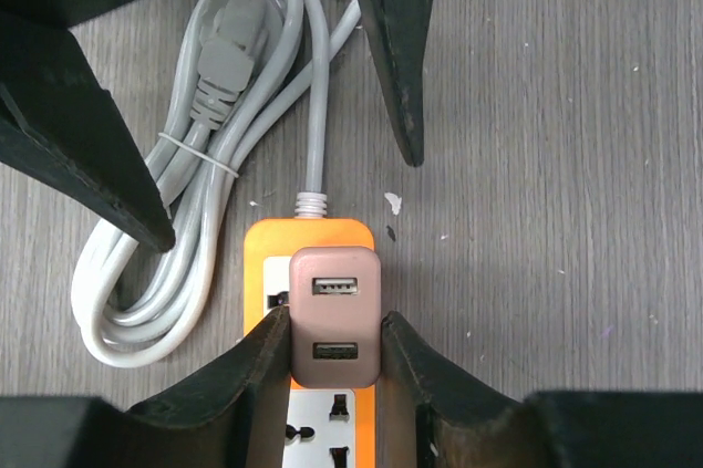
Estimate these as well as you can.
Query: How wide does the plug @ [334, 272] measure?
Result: Approx. 24 millimeters
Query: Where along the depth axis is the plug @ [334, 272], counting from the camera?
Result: Approx. 133 millimeters
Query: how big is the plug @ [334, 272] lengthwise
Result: Approx. 39 millimeters
